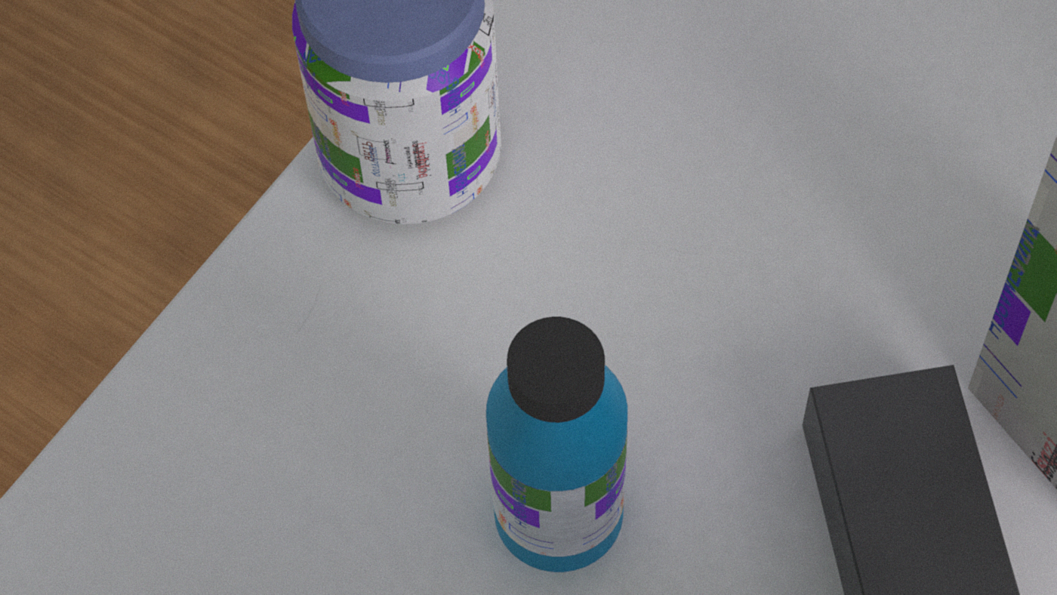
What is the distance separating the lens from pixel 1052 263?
0.697 m

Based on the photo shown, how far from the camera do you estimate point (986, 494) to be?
0.749 m

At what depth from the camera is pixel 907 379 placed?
2.524 feet

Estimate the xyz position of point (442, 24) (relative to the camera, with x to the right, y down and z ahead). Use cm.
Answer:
(-2.9, -9.2, 75.0)

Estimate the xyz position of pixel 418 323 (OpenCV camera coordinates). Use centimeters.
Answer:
(-4.0, 1.0, 82.0)

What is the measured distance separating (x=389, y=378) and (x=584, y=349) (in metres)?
0.146

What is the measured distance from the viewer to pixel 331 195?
0.846m

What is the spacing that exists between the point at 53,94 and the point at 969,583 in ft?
3.653

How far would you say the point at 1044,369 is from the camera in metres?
0.741

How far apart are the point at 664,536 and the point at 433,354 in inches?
4.29

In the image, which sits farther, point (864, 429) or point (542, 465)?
point (864, 429)

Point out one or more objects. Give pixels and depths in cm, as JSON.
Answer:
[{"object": "bottle", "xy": [557, 447], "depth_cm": 69.2}]

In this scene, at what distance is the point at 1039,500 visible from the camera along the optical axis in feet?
2.565

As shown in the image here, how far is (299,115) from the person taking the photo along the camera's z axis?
1.681m

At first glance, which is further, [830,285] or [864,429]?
[830,285]

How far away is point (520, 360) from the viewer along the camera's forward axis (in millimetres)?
679

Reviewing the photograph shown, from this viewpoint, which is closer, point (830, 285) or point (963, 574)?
point (963, 574)

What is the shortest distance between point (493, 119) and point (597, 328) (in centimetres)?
8.5
